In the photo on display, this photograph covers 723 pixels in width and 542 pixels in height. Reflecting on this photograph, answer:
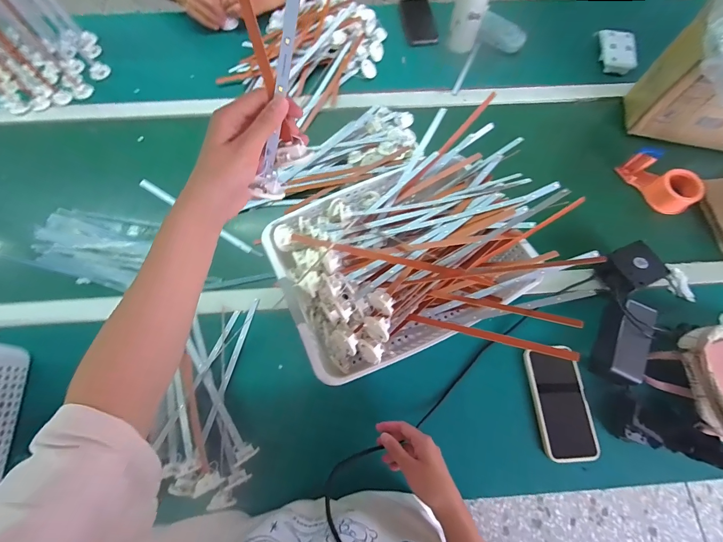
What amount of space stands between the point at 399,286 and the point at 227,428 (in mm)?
338

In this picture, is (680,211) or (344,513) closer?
(344,513)

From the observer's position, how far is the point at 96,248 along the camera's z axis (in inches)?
23.40

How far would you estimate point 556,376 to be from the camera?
51.6 cm

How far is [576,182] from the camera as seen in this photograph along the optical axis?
28.00 inches

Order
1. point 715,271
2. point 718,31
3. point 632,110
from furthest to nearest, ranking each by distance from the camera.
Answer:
point 632,110 → point 715,271 → point 718,31

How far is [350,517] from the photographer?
36.7 cm

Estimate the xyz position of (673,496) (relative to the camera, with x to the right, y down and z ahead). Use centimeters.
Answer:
(108.1, 78.3, 111.9)

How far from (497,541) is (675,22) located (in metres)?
1.511

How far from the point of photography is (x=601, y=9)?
0.786 metres

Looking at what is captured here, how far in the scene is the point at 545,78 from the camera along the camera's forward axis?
75.3 centimetres

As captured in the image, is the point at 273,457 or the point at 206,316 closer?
the point at 273,457

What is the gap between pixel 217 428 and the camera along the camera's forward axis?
48.6cm

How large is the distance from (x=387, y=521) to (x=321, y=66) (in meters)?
0.842

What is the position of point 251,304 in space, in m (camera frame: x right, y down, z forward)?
(-0.193, 0.059, 0.565)

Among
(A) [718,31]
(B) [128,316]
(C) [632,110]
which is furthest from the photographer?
(C) [632,110]

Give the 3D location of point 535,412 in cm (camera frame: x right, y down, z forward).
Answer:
(27.6, 22.5, 51.2)

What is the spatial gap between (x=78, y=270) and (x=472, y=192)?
2.328 ft

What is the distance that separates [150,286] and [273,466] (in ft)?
1.111

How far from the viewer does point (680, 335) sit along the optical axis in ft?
1.718

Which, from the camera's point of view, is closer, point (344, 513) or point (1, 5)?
point (344, 513)

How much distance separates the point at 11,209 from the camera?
0.688 metres

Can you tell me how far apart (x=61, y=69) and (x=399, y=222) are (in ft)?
2.779
